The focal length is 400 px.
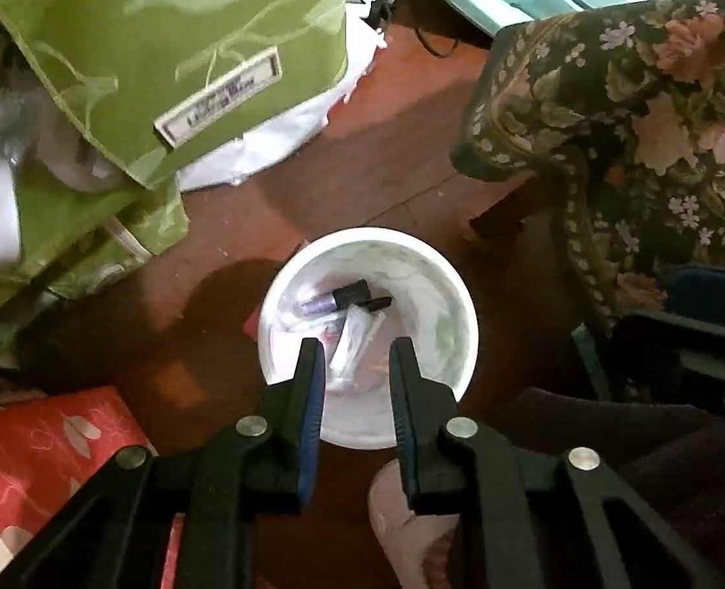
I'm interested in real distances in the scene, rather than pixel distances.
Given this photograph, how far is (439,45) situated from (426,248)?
1.547ft

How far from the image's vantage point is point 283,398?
0.093 metres

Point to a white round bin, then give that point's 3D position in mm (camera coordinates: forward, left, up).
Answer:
(424, 300), at (407, -63, -6)

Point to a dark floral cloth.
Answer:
(684, 111)

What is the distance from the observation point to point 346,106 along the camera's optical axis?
0.551m

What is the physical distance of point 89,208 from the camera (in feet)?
0.566

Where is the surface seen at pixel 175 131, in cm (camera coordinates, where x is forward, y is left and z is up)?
(14.3, 7.8, 6.6)

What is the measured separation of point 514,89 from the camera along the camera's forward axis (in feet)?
0.866

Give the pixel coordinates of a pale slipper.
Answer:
[411,535]

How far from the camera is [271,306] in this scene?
0.313 meters

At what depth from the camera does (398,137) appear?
56.1 centimetres

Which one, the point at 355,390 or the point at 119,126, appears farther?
the point at 355,390

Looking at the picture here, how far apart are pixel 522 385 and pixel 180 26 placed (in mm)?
590

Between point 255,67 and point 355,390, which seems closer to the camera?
point 255,67

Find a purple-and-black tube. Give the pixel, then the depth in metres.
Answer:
(332, 301), 0.484 metres

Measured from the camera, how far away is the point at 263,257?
512 millimetres

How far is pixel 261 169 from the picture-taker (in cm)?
50.4

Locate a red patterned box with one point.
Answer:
(0, 469)

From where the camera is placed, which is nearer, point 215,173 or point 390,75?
point 215,173

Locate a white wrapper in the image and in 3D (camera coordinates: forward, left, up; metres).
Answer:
(352, 346), at (0.486, 0.012, -0.063)

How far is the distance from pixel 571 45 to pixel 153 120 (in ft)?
0.864

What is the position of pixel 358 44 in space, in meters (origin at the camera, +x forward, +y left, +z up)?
(0.415, 0.005, 0.300)

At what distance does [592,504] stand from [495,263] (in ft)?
1.779
